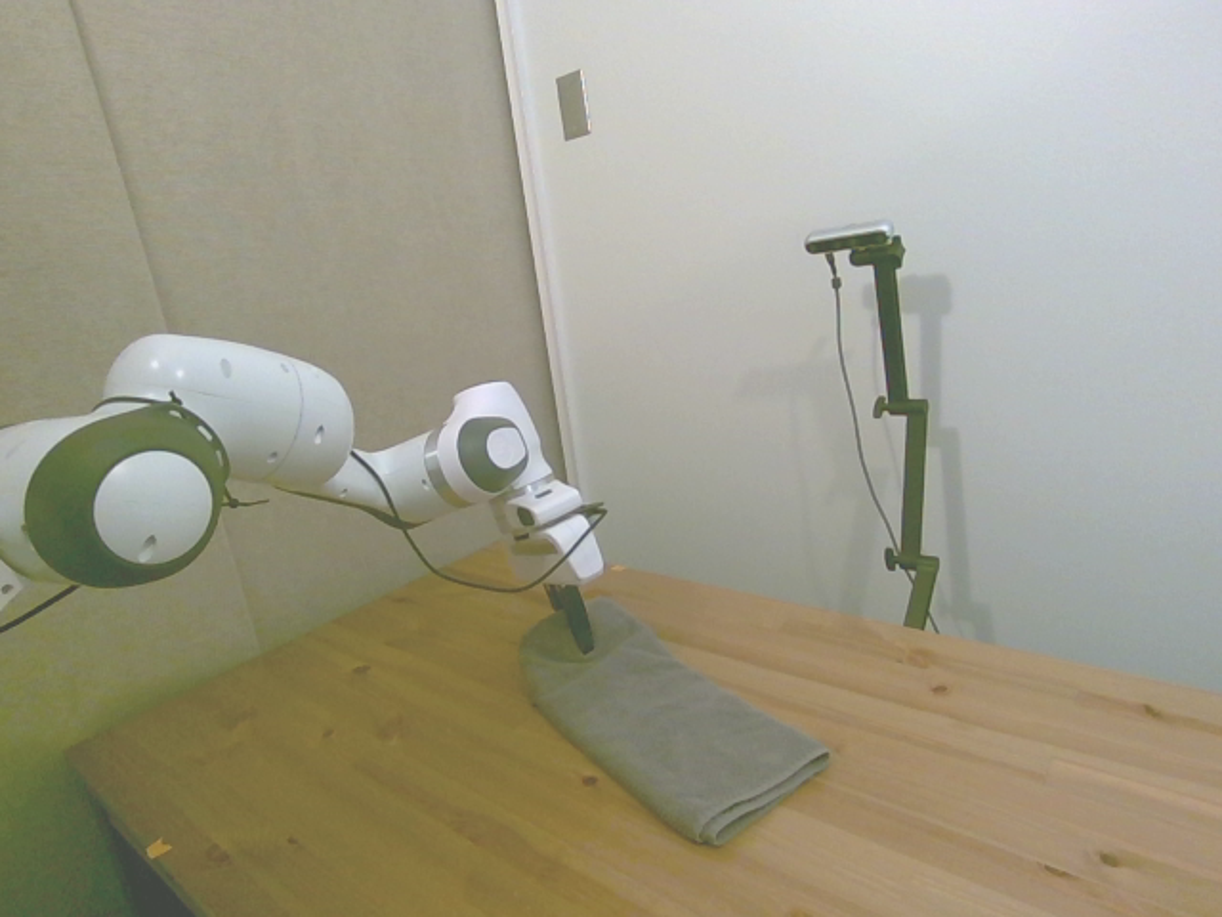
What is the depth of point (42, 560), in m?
0.438
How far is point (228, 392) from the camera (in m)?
0.545
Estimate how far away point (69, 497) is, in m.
0.417
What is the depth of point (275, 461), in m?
0.592
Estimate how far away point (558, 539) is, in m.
0.832
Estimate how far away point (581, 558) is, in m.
0.837
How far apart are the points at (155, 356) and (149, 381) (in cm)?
1.9
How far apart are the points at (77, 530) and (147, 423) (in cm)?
7.5
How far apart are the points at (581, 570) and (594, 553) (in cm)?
2.6
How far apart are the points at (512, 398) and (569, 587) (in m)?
0.237
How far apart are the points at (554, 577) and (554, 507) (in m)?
0.100
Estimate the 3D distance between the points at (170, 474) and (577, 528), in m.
0.458
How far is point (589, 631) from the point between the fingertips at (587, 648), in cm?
2.5
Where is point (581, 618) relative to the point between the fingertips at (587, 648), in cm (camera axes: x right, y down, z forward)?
-0.7, -4.1, -1.5
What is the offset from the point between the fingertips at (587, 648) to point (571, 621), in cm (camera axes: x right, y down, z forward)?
-1.8, -3.7, -1.9
